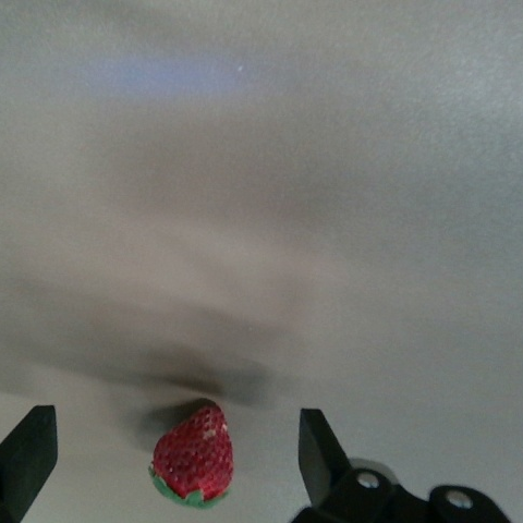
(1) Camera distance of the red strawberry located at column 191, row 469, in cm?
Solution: roughly 15.2 centimetres
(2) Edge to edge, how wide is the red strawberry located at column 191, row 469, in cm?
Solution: roughly 3.1 centimetres
